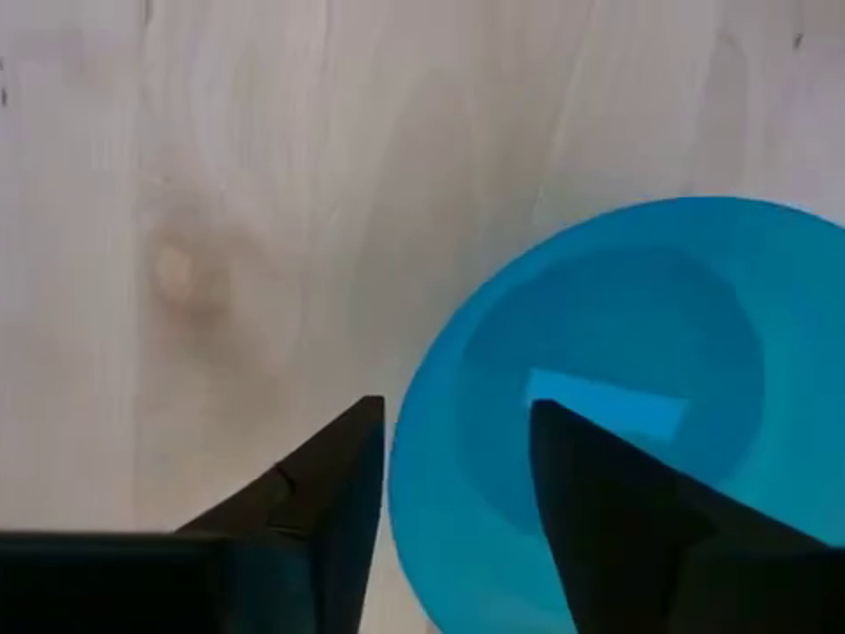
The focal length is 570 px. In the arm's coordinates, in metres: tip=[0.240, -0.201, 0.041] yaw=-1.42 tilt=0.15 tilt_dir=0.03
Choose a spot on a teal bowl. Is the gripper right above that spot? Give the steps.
Teal bowl: pixel (715, 354)
Where the gripper would land: (437, 356)
Offset right in the picture ≈ 0.078 m
Offset up in the picture ≈ 0.000 m
Picture right, in the arm's axes = (cos(yaw), sin(yaw)) = (cos(-1.42), sin(-1.42)) = (0.150, -0.989)
Picture up, in the arm's axes = (-sin(yaw), cos(yaw)) = (0.989, 0.150)
Move = offset right × picture right + offset up × picture up = 0.078 × (0.150, -0.989) + 0.000 × (0.989, 0.150) = (0.012, -0.077) m
Target = tip + move = (0.240, -0.201) + (0.012, -0.077) = (0.252, -0.278) m
Length of the move = √(0.012² + (-0.077)²) = 0.078 m
Lined up (within 0.02 m)? 0.078 ≥ 0.02, so no
